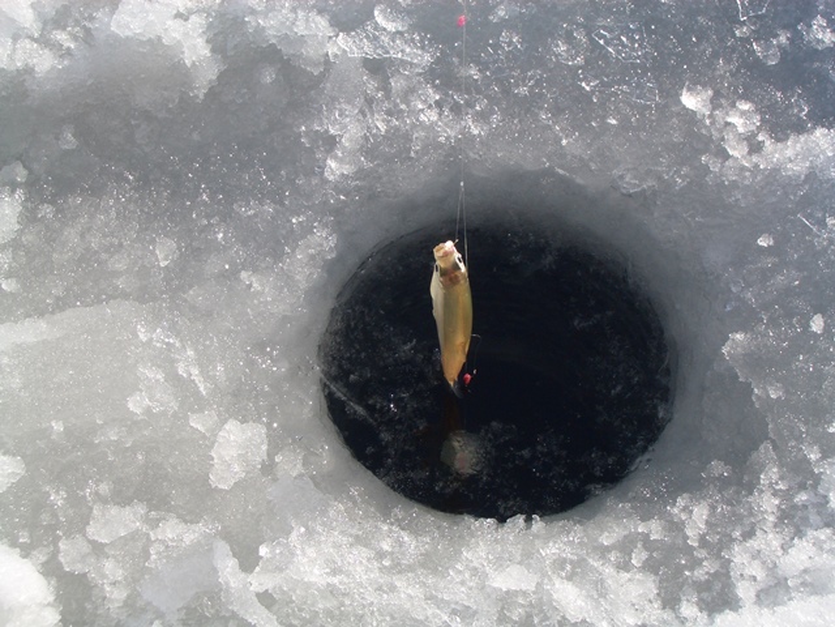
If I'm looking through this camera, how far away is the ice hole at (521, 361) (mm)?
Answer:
The camera is 734 mm from the ice hole at (521, 361).
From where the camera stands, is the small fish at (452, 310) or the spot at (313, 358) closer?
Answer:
Looks like the small fish at (452, 310).
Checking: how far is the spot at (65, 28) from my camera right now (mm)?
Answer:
It's roughly 703 mm from the lens.
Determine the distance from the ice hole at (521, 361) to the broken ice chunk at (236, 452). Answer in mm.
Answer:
Around 184 mm.
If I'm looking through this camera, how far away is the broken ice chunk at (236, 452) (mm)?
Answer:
It's about 671 mm away.
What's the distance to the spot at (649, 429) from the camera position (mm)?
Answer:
Somewhere near 717 mm.
